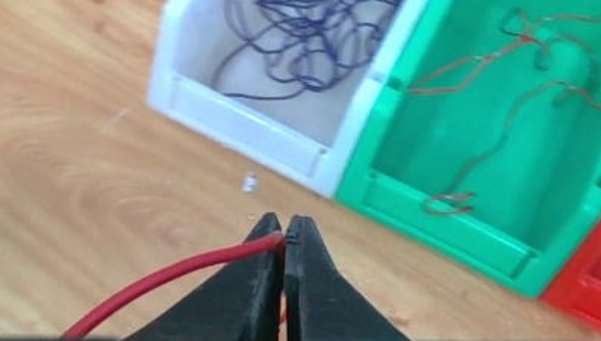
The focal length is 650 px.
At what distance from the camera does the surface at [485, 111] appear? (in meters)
0.401
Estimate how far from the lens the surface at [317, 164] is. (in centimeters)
35.4
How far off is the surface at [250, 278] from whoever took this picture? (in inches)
4.1
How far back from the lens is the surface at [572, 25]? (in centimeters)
39.2
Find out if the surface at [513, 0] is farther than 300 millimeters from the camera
Yep.
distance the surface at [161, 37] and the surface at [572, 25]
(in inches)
9.7
